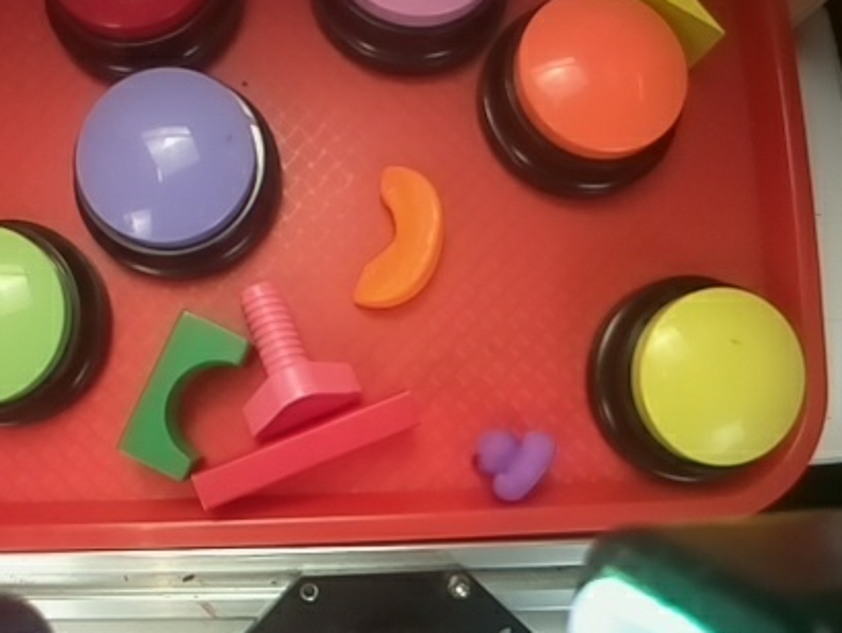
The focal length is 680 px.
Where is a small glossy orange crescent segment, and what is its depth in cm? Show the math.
Pixel: (407, 237)
Edge pixels: (388, 310), (420, 174)
Size in the image = √((420 − 388)² + (310 − 174)²) = 140 px
Actual size ≈ 5.8 cm
Distance from the camera = focal length × actual size / size in the image = 680 × 5.8 / 140 = 28.2 cm
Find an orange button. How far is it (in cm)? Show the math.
Pixel: (598, 75)
Edge pixels: (525, 25), (673, 129)
Size in the image = √((673 − 525)² + (129 − 25)²) = 181 px
Actual size ≈ 7.2 cm
Distance from the camera = focal length × actual size / size in the image = 680 × 7.2 / 181 = 27.0 cm
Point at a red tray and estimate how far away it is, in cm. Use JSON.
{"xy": [528, 313], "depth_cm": 29.1}
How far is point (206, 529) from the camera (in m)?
0.274
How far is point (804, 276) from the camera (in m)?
0.283
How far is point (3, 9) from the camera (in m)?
0.293
